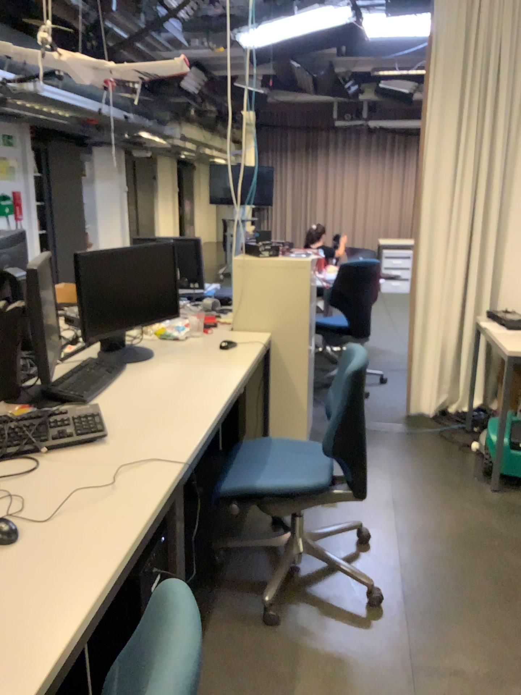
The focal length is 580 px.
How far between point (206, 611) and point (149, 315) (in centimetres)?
127

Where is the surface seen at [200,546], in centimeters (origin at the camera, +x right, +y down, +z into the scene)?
(-24, 78, 228)

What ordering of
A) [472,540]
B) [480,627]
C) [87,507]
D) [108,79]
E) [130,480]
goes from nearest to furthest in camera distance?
[87,507], [130,480], [480,627], [472,540], [108,79]

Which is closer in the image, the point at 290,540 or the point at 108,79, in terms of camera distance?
the point at 290,540

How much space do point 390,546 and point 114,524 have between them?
5.03 feet

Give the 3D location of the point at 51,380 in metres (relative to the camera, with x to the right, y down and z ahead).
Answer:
(-0.78, 0.13, 2.16)

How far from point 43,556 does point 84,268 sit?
1383 millimetres

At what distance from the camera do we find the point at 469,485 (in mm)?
2975

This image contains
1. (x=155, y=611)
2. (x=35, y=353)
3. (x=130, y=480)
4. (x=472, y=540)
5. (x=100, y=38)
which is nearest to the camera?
(x=155, y=611)

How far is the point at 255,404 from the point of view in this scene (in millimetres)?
3127

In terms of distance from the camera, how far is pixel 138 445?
170 centimetres

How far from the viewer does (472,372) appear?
148 inches

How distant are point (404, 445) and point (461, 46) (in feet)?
7.68

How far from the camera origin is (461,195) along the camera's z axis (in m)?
3.56

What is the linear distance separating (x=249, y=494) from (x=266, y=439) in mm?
459

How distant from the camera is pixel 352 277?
4152 millimetres

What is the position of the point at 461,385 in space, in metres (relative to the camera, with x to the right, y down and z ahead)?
(1.30, 0.26, 3.79)

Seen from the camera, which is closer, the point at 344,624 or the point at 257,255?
the point at 344,624

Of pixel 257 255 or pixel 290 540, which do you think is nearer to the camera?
pixel 290 540

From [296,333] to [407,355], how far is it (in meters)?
1.17

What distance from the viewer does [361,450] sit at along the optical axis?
6.96 ft

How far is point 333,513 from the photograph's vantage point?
2.63 metres

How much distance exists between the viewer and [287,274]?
300cm
